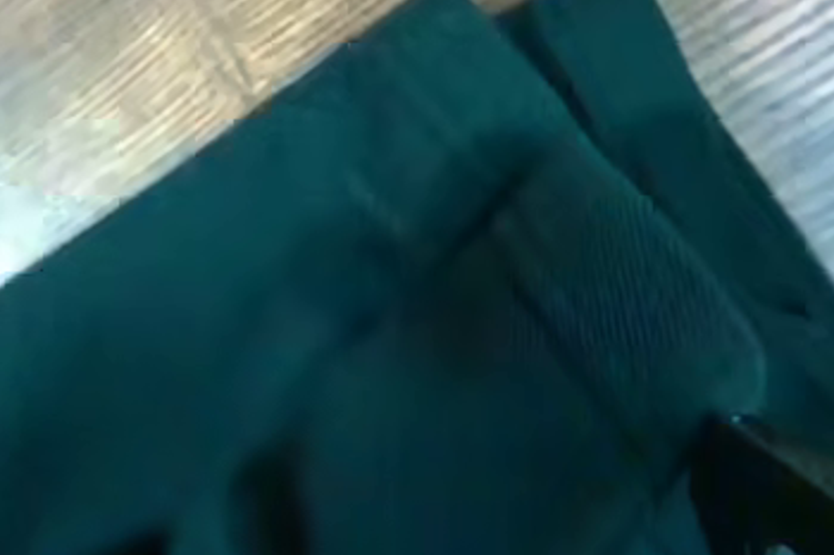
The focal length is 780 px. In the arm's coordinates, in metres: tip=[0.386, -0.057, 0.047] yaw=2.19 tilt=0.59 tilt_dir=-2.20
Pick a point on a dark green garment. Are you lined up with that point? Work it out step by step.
Dark green garment: pixel (361, 372)
Going straight down, the gripper lands at: (397, 385)
Gap right in the image: about -0.007 m
Gap up in the image: about 0.002 m
Image right, in the arm's axes = (cos(yaw), sin(yaw)) = (cos(2.19), sin(2.19)) = (-0.580, 0.814)
Image up, in the arm's axes = (-sin(yaw), cos(yaw)) = (-0.814, -0.580)
Move = gap right * image right + gap up * image up = -0.007 * (-0.580, 0.814) + 0.002 * (-0.814, -0.580) = (0.002, -0.007) m
Goal = tip + move = (0.386, -0.057) + (0.002, -0.007) = (0.388, -0.064) m
Length of the move = sqrt(0.002^2 + (-0.007)^2) = 0.007 m
Lined up (within 0.02 m)? 0.007 < 0.02, so yes
